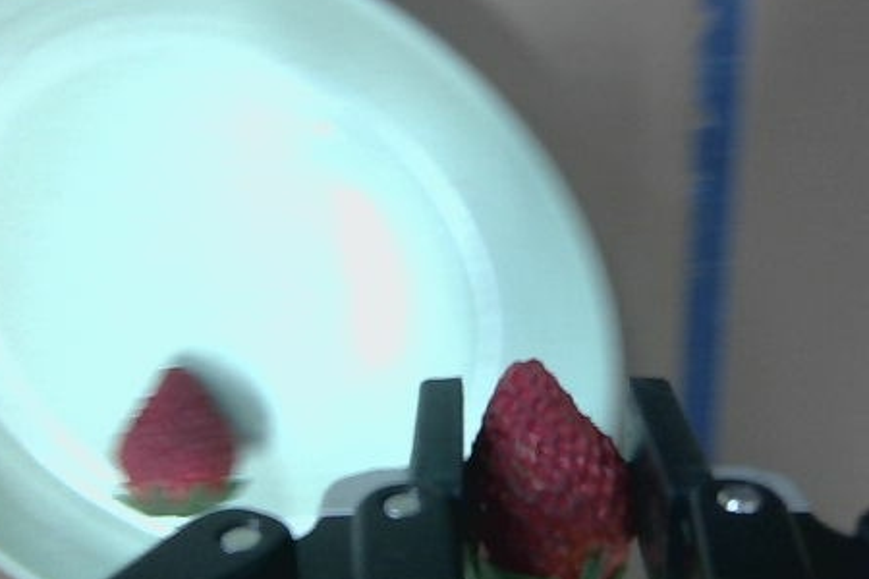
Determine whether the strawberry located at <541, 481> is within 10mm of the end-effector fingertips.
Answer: No
